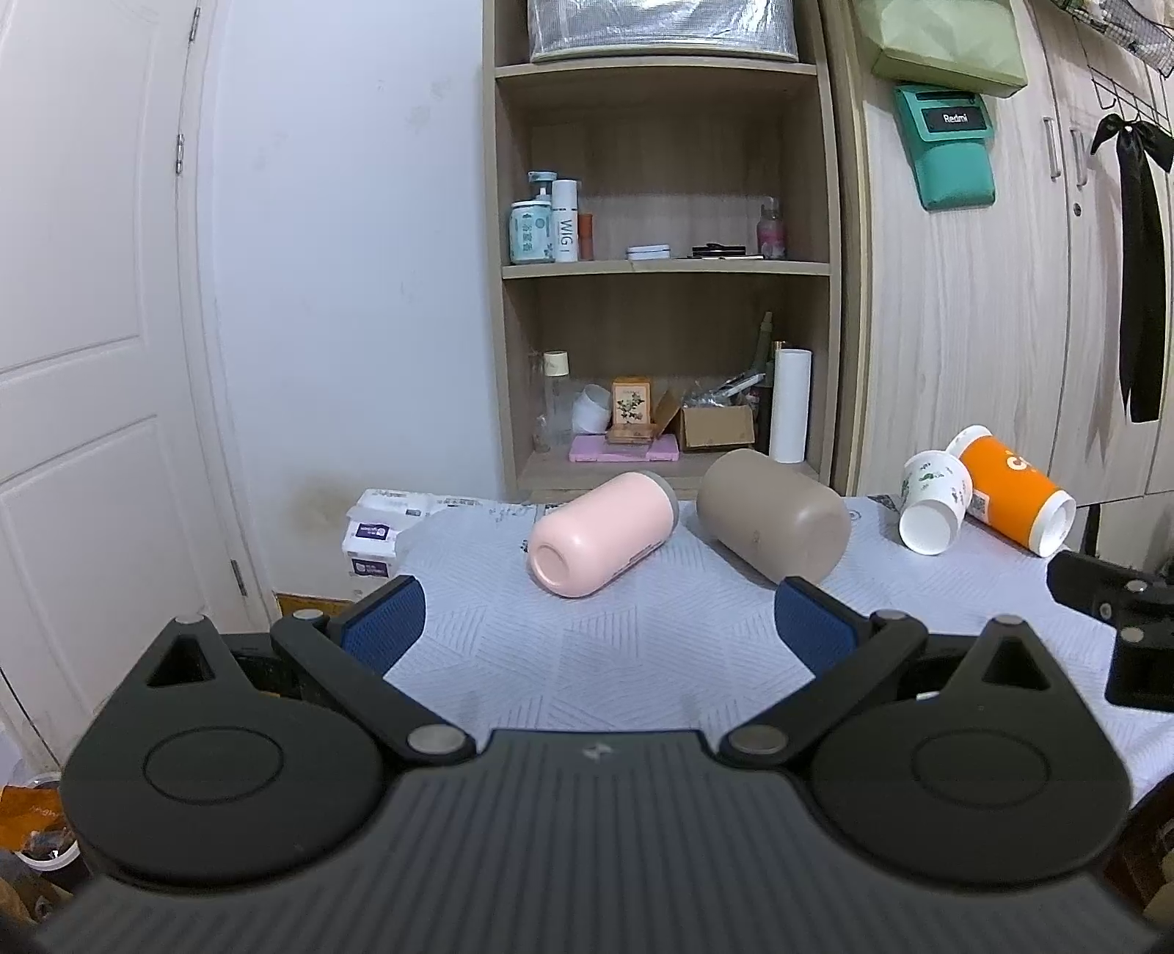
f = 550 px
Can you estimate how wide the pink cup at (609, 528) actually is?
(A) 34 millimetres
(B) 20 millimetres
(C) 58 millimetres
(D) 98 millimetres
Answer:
(C)
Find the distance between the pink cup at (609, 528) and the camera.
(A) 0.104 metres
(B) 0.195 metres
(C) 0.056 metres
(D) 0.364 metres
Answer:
(D)
